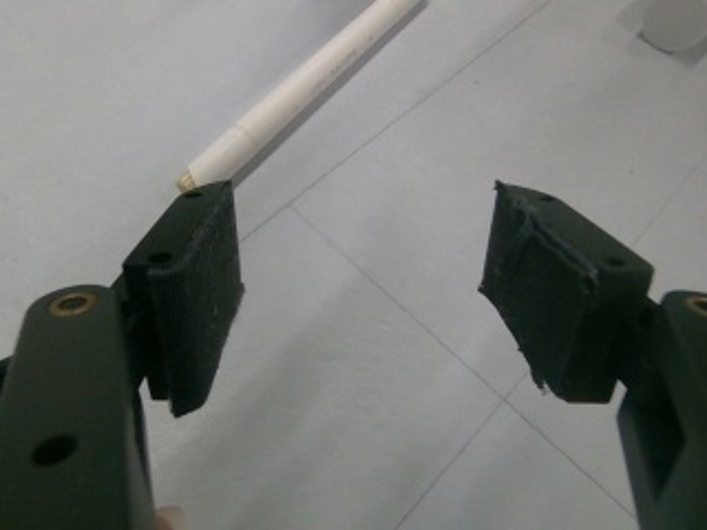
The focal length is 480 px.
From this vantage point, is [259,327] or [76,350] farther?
[259,327]

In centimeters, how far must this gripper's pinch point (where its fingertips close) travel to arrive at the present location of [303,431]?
5.8

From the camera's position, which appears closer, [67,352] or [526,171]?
[67,352]

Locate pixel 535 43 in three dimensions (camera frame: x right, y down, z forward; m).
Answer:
(0.078, -0.095, 0.207)

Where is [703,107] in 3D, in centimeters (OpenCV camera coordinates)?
(13.8, -6.2, 19.5)

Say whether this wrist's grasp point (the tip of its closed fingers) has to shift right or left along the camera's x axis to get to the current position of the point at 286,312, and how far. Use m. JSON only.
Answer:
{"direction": "left", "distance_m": 0.021}

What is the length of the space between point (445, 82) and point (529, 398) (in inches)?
4.94

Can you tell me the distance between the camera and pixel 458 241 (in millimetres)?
162

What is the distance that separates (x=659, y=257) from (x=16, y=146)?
0.755 feet

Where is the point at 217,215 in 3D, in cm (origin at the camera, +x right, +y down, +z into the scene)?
(-2.7, -1.0, 9.4)

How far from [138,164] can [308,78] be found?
7.0 cm

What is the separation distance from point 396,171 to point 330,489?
107 millimetres

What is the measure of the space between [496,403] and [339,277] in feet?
0.196

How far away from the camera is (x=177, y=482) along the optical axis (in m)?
0.124

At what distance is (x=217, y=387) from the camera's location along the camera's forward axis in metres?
0.136

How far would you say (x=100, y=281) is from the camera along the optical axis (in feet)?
0.488

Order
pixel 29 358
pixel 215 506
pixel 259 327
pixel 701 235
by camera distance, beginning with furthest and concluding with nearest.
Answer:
1. pixel 701 235
2. pixel 259 327
3. pixel 215 506
4. pixel 29 358

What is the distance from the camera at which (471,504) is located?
0.126 metres

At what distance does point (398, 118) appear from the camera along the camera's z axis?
185mm

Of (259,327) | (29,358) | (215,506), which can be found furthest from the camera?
(259,327)

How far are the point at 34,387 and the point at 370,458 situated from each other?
9.2cm

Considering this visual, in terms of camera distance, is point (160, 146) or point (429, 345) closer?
point (429, 345)

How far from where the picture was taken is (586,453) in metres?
0.133

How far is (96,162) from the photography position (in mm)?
170

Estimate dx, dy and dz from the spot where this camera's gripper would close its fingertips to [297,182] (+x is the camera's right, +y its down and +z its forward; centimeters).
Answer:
(-2.0, -2.5, 6.2)

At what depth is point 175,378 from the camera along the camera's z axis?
8.2cm

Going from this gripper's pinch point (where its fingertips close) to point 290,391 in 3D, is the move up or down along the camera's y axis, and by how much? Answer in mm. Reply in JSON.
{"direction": "down", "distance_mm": 41}
